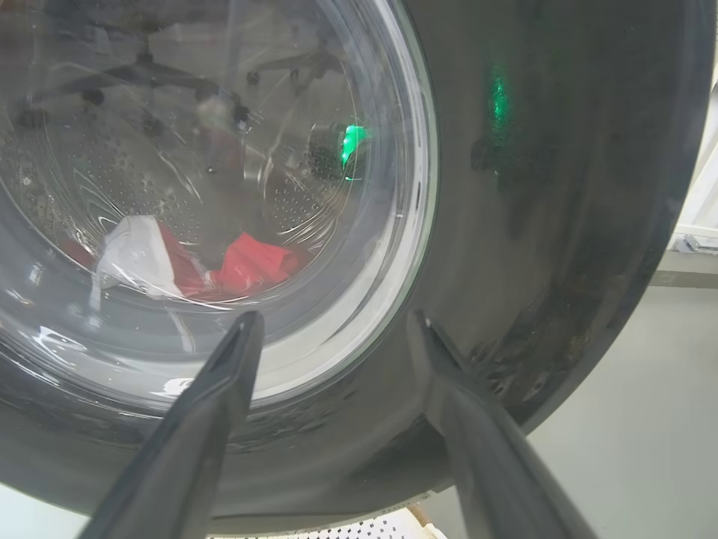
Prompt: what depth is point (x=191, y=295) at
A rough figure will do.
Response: Depth: 0.34 m.

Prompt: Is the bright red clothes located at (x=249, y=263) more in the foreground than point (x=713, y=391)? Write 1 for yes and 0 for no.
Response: 1

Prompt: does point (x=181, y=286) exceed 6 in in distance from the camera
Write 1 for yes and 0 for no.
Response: 1

